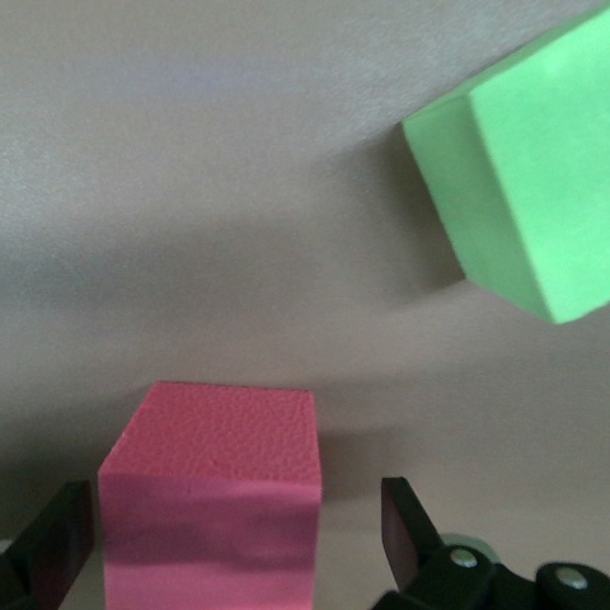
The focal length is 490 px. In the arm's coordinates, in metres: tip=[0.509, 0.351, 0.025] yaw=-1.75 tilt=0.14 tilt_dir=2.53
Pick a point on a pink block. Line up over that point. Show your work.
Pink block: pixel (210, 479)
Spot straight below the gripper: (238, 486)
Offset right in the picture ≈ -0.003 m
Offset up in the picture ≈ 0.025 m
Picture right, in the arm's axes = (cos(yaw), sin(yaw)) = (cos(-1.75), sin(-1.75)) = (-0.178, -0.984)
Picture up, in the arm's axes = (-sin(yaw), cos(yaw)) = (0.984, -0.178)
Move = offset right × picture right + offset up × picture up = -0.003 × (-0.178, -0.984) + 0.025 × (0.984, -0.178) = (0.025, -0.001) m
Target = tip + move = (0.509, 0.351) + (0.025, -0.001) = (0.534, 0.350) m
Length of the move = √(0.025² + (-0.001)²) = 0.025 m
Lined up already (within 0.02 m)? 0.025 ≥ 0.02, so no
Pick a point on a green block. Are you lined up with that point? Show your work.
Green block: pixel (545, 158)
Spot straight below the gripper: (238, 486)
Offset right in the picture ≈ 0.072 m
Offset up in the picture ≈ 0.102 m
Picture right, in the arm's axes = (cos(yaw), sin(yaw)) = (cos(-1.75), sin(-1.75)) = (-0.178, -0.984)
Picture up, in the arm's axes = (-sin(yaw), cos(yaw)) = (0.984, -0.178)
Move = offset right × picture right + offset up × picture up = 0.072 × (-0.178, -0.984) + 0.102 × (0.984, -0.178) = (0.088, -0.089) m
Target = tip + move = (0.509, 0.351) + (0.088, -0.089) = (0.597, 0.262) m
Length of the move = √(0.088² + (-0.089)²) = 0.125 m
Lined up (within 0.02 m)? 0.125 ≥ 0.02, so no
